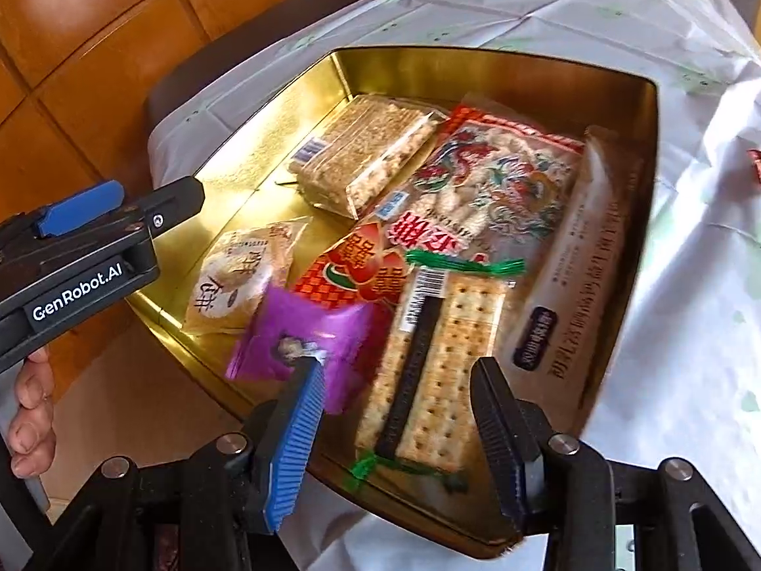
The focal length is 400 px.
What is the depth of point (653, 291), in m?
0.182
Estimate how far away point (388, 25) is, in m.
0.461
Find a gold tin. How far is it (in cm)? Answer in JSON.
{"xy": [246, 181], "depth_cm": 30.2}
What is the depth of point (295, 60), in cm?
46.9
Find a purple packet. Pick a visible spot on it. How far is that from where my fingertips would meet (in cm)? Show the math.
Where the fingertips would meet: pixel (399, 369), depth ≈ 12.9 cm
Purple packet: pixel (290, 326), depth ≈ 18.2 cm
Forward = object depth - fingertip depth = 18.2 - 12.9 = 5.3 cm
Right of the fingertips ≈ -5.0 cm
Down from the fingertips ≈ -0.5 cm
Total distance = sqrt(forward^2 + right^2 + down^2) = sqrt(5.3^2 + (-5.0)^2 + (-0.5)^2) = 7.3 cm
